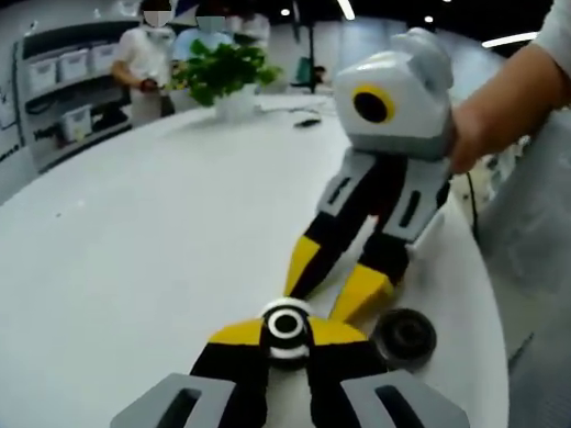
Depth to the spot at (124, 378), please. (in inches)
The depth is 3.7 inches.
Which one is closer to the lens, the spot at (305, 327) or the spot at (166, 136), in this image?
The spot at (305, 327) is nearer.
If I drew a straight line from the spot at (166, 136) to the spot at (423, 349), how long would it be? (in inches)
About 30.8 inches, straight-line.
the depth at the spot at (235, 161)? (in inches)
Depth: 15.5 inches.
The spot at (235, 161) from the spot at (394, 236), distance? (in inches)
They're about 12.8 inches apart.
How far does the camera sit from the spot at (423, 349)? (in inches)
The spot at (423, 349) sits about 3.9 inches away.
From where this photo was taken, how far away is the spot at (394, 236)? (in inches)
4.8 inches from the camera.
